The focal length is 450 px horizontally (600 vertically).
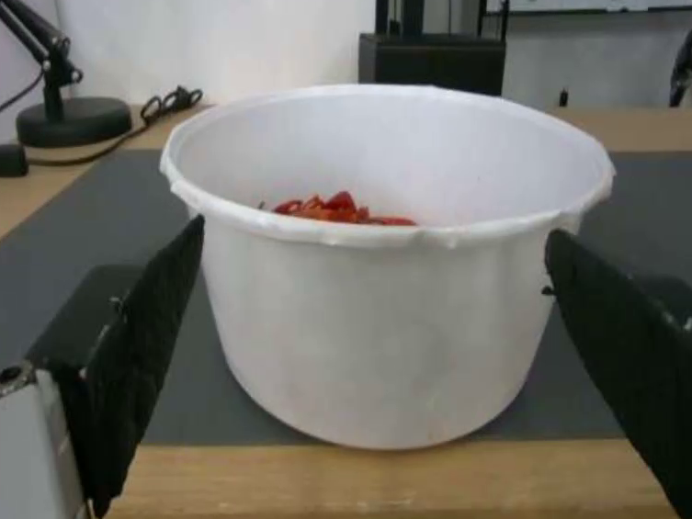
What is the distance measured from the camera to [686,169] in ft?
1.682

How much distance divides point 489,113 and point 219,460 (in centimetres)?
24.7

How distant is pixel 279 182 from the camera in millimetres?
322

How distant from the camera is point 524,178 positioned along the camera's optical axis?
0.966 ft

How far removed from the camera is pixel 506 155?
0.308 metres

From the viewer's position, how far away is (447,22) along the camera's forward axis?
8.644 feet

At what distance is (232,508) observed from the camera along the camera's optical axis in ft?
0.640

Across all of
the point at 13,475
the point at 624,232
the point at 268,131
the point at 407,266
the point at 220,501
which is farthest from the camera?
the point at 624,232

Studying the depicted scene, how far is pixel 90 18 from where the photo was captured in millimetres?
723

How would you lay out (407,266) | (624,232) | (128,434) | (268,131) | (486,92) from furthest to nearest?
(486,92) → (624,232) → (268,131) → (407,266) → (128,434)

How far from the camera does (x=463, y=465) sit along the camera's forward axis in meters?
0.212

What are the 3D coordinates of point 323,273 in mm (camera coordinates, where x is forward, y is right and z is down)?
(170, -8, 4)

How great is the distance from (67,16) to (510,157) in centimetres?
75.5

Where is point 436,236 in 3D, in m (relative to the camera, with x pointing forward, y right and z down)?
(0.157, 0.032, -0.006)

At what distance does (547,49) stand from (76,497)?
3.171 meters

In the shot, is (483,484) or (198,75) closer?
(483,484)

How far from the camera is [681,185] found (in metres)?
0.472

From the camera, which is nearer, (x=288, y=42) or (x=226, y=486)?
(x=226, y=486)

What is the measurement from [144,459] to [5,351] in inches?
4.45

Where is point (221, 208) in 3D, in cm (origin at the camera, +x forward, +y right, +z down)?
(17.3, -4.9, -1.5)

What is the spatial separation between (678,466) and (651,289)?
2.5 centimetres

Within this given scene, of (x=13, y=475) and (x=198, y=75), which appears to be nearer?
(x=13, y=475)

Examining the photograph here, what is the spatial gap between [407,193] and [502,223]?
0.200m
